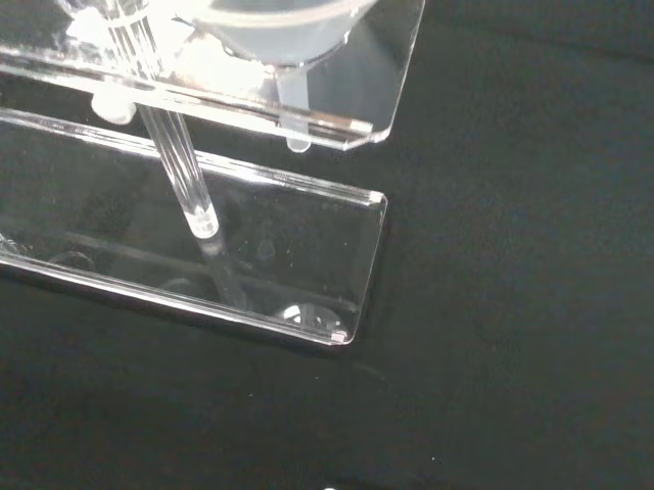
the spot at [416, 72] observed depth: 421 millimetres.
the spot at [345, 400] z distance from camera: 327 millimetres.
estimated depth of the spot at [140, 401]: 325 millimetres.
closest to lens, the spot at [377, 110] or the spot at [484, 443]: The spot at [377, 110].
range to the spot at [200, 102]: 185 millimetres.
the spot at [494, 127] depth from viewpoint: 404 millimetres.
